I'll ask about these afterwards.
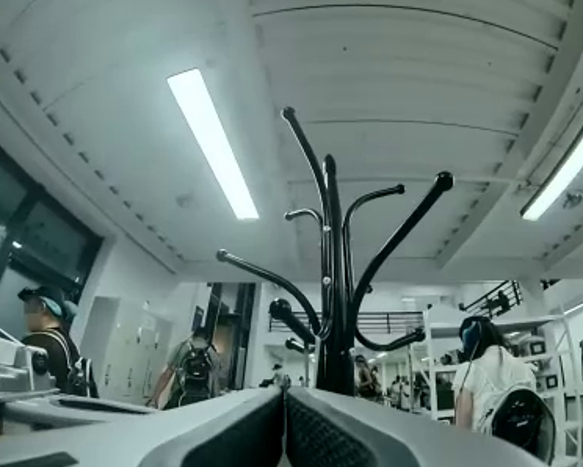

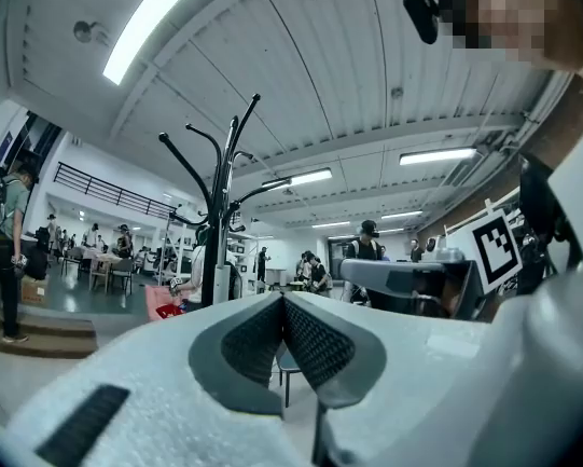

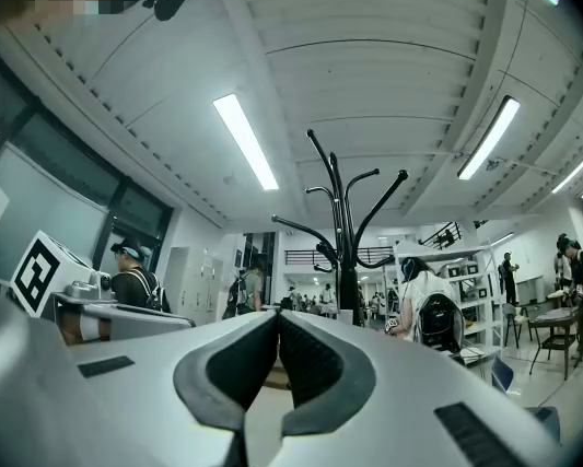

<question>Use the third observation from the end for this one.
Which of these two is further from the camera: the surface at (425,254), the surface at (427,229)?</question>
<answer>surface at (425,254)</answer>
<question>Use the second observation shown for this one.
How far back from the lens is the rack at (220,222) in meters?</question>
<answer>0.38</answer>
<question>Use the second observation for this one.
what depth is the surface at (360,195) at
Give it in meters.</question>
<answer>3.50</answer>
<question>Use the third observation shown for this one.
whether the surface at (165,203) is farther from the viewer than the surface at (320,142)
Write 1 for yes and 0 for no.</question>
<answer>1</answer>
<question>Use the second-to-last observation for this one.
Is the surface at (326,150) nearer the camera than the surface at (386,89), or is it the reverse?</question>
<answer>surface at (386,89)</answer>
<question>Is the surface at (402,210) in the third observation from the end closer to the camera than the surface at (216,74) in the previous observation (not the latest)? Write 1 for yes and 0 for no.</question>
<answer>0</answer>
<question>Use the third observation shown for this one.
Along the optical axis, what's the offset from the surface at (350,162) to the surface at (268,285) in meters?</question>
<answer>2.38</answer>
